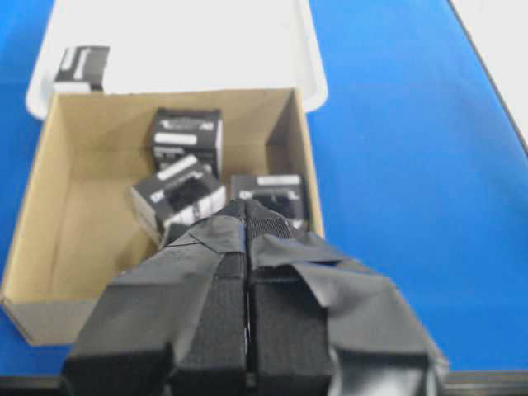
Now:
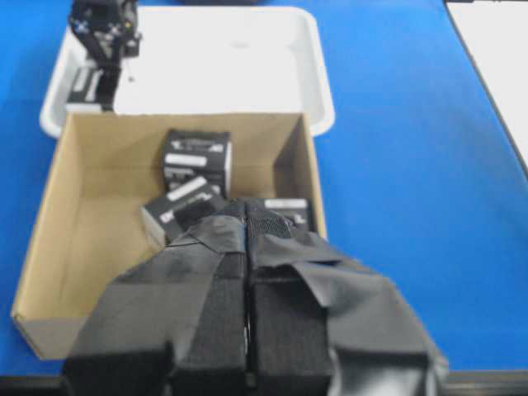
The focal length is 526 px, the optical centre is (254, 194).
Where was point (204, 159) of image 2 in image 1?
[194, 138]
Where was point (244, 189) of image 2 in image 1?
[237, 167]
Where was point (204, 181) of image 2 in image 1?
[194, 160]
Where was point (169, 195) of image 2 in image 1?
[159, 175]
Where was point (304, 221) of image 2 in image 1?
[297, 197]
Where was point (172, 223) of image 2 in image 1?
[162, 202]
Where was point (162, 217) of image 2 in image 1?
[152, 197]
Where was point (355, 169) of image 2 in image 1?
[350, 145]
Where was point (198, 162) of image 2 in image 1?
[188, 141]
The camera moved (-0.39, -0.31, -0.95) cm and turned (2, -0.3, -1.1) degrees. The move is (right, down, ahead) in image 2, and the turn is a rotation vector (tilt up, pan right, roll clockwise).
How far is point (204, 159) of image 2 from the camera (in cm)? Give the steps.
Same point in image 1: (194, 138)
Lens distortion: small
Without the rotation = (194, 138) rotated by (-2, 0.3, 1.1) degrees = (198, 155)
Parallax in x = 198 - 204 = -6 px, too small to triangulate
Estimated depth ≈ 46.5 cm
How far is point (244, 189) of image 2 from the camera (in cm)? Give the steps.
Same point in image 1: (237, 167)
Lens distortion: small
Without the rotation = (237, 167) rotated by (-2, 0.3, 1.1) degrees = (240, 185)
Parallax in x = 240 - 244 = -4 px, too small to triangulate
Estimated depth ≈ 51.6 cm
